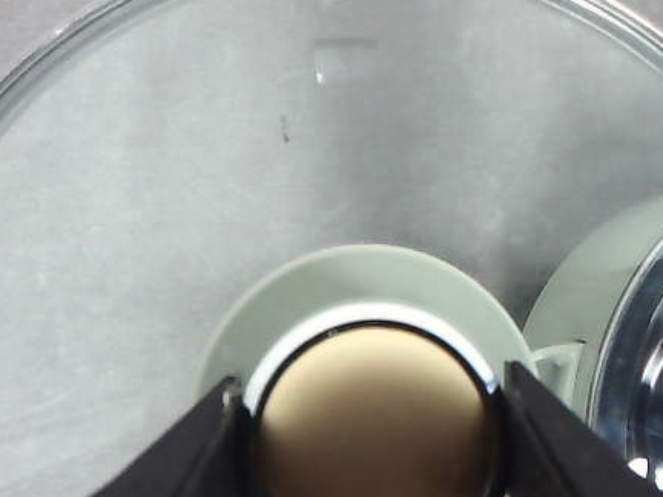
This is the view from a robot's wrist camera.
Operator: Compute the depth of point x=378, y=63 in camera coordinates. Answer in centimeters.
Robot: 40.8 cm
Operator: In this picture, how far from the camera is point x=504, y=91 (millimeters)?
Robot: 401 mm
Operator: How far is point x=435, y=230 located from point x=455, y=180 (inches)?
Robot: 1.3 in
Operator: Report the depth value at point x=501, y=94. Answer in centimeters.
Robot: 40.1 cm
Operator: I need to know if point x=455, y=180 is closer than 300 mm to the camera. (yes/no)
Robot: No
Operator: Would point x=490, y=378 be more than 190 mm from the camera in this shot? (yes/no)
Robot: No
